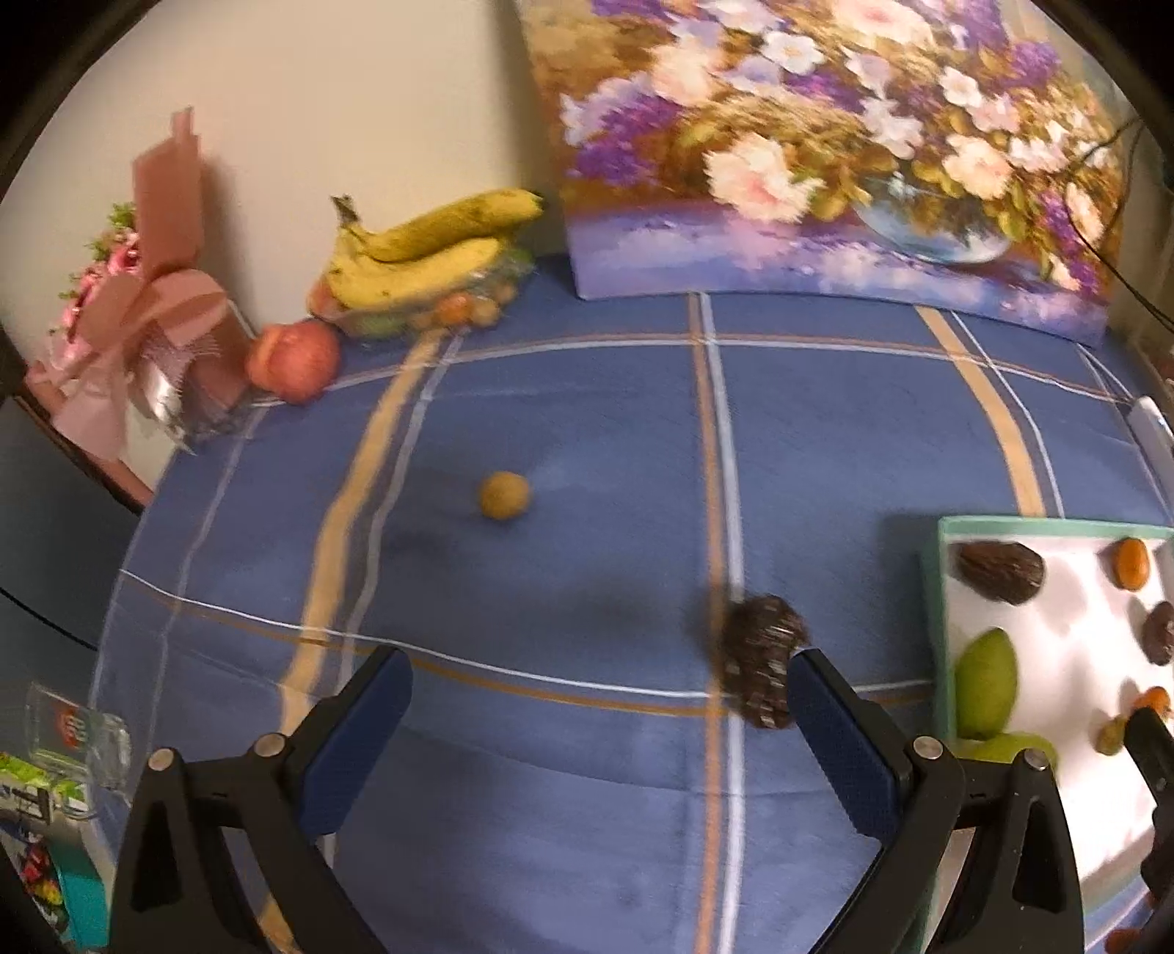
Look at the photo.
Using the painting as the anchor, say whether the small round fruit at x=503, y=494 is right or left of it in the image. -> left
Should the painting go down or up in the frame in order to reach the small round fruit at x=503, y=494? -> down
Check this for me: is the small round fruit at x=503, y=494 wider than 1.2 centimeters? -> yes
